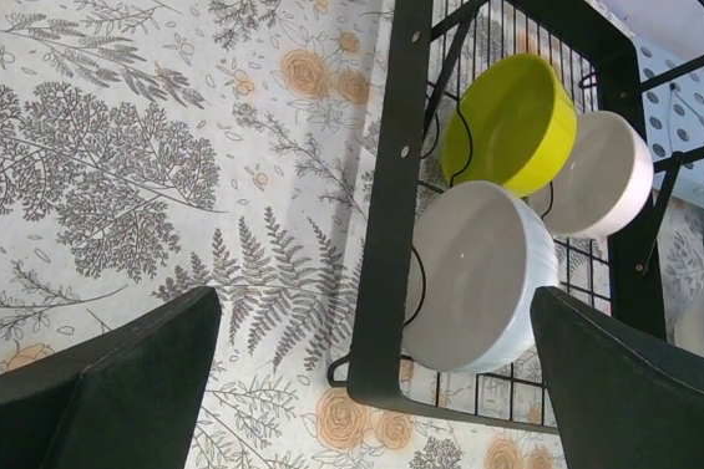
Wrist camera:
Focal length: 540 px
- forward end effector travel left to the yellow-green bowl at (517, 107): 10 in
- the white bowl at (481, 236) from gripper fingertips: 8 in
- side shift to align with the yellow-green bowl at (517, 107): right 4 in
